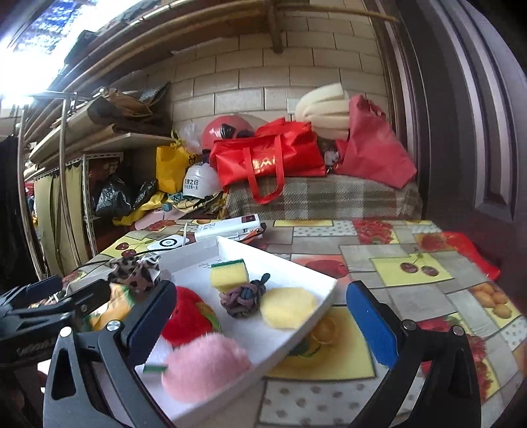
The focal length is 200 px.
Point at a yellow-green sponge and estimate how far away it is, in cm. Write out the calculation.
Pixel: (227, 275)
Edges: (226, 261), (231, 289)
Apparent size = √((231 − 226)² + (289 − 261)²) = 28 px
True size ≈ 3.3 cm
Depth = focal length × true size / apparent size = 200 × 3.3 / 28 = 23.6 cm
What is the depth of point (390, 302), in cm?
22.7
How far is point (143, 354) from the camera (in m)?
0.062
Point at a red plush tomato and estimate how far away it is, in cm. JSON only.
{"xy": [193, 318], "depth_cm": 15.9}
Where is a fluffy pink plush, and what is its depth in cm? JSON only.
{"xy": [211, 361], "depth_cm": 11.0}
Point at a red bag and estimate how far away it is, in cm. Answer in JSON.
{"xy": [282, 149], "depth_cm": 63.7}
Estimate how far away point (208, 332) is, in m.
0.165
